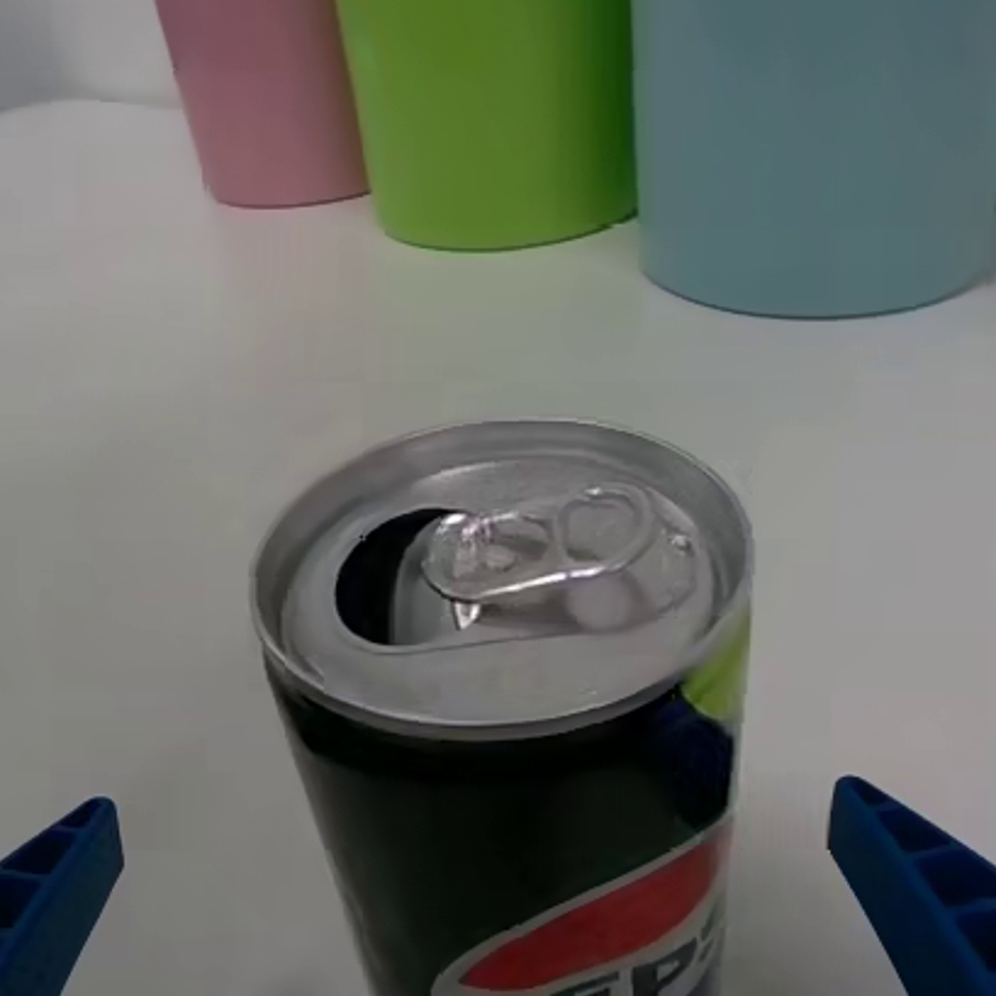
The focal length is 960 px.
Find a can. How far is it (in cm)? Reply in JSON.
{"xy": [515, 834], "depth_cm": 8.7}
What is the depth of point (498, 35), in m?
0.418
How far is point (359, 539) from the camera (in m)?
0.106
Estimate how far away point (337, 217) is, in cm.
54.5
